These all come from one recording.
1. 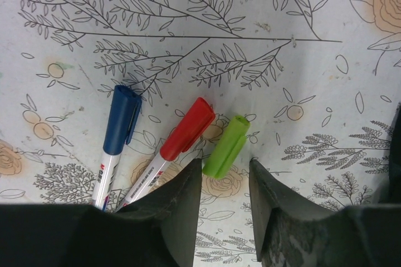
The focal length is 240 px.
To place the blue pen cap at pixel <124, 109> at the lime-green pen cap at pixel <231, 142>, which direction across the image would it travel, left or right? Right.
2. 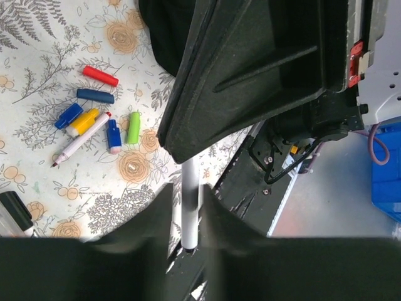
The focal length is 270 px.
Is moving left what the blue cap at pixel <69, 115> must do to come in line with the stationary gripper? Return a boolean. False
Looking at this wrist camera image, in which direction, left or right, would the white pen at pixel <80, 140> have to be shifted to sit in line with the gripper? Right.
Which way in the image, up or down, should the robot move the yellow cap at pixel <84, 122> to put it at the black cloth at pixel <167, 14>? Up.
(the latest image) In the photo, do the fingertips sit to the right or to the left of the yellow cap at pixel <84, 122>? Right.
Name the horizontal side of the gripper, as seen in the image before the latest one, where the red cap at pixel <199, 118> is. Left.
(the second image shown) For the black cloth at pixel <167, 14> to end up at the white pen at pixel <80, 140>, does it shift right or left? Left.
